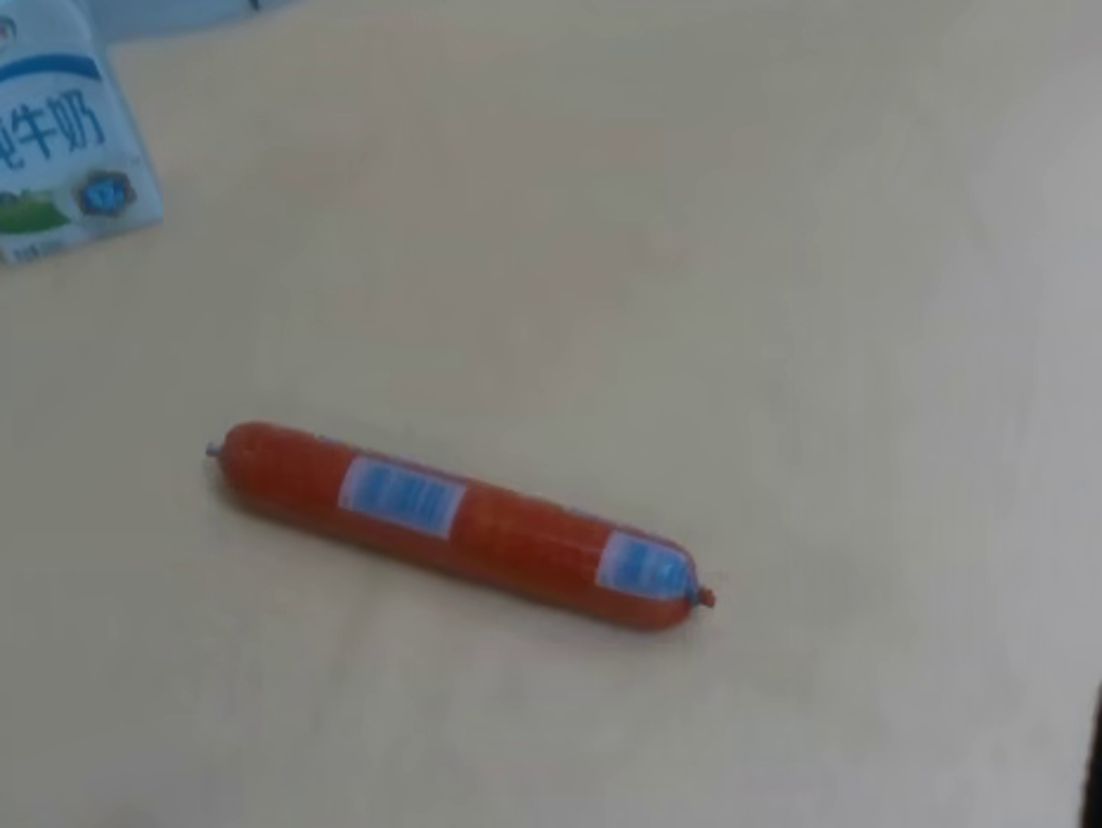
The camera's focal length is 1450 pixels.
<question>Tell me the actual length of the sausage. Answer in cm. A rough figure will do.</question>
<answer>My estimate is 17 cm.</answer>
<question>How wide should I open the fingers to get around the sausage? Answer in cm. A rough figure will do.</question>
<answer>I'd put it at 3 cm.</answer>
